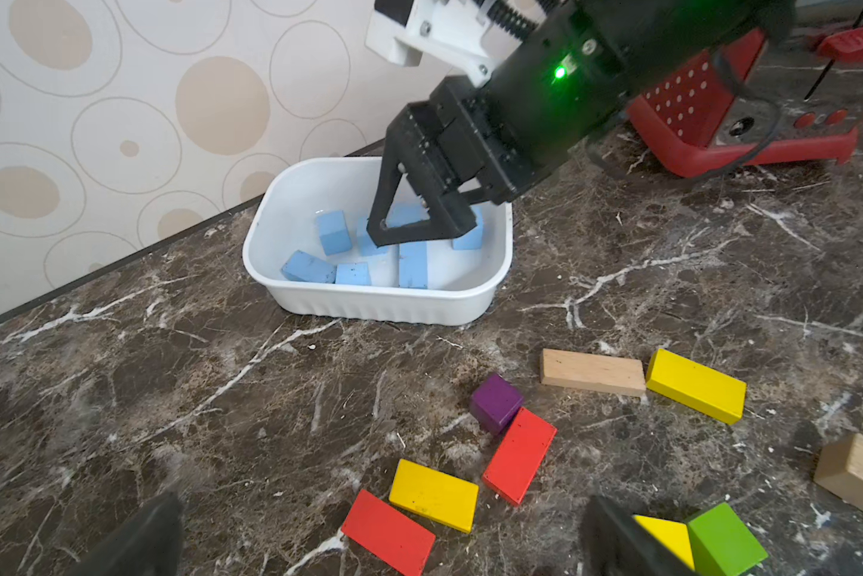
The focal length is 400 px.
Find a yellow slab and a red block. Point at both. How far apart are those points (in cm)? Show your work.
Yellow slab: at (432, 494), depth: about 28.7 cm
Red block: at (376, 524), depth: about 28.0 cm
Offset in the image plane: about 4.3 cm
Depth offset = 28.7 - 28.0 = 0.7 cm
Total distance = sqrt(offset in the image plane^2 + depth offset^2) = sqrt(4.3^2 + 0.7^2) = 4.4 cm
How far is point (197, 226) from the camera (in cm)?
52.6
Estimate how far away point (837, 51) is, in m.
0.323
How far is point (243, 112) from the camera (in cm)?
48.0
